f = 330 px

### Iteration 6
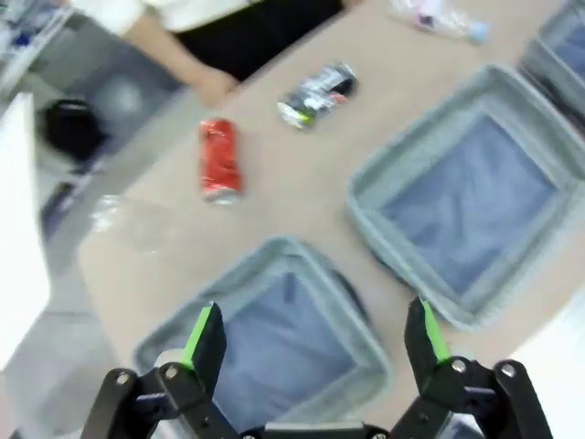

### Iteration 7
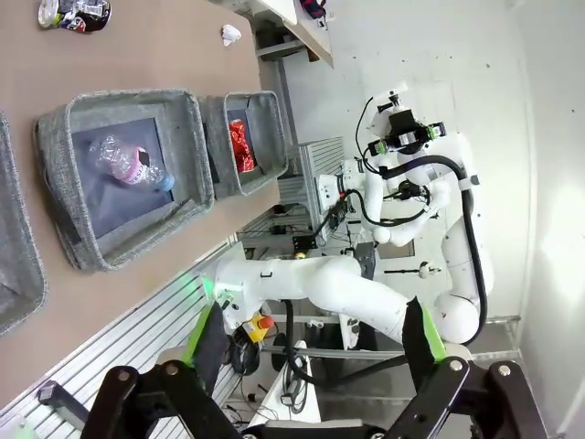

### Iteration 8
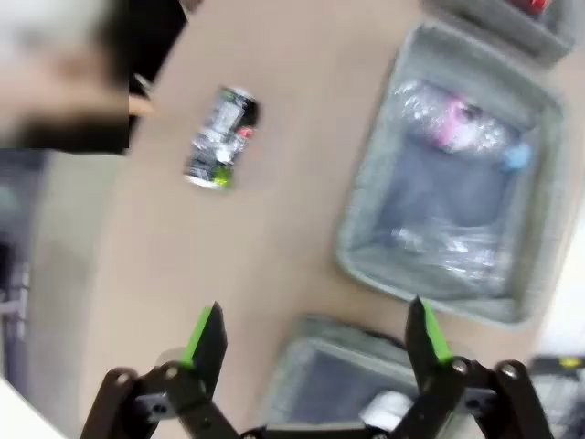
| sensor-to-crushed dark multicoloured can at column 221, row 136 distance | 13.4 in |
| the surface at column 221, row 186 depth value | 13.6 in |
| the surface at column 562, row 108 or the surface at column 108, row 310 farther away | the surface at column 108, row 310 |
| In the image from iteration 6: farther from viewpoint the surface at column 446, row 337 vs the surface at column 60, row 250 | the surface at column 60, row 250 |
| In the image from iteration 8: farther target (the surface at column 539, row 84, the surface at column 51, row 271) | the surface at column 51, row 271 |
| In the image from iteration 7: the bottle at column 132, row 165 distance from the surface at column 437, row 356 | 18.1 in |
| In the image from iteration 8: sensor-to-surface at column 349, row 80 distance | 14.5 in |
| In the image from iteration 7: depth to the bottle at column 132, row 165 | 17.1 in |
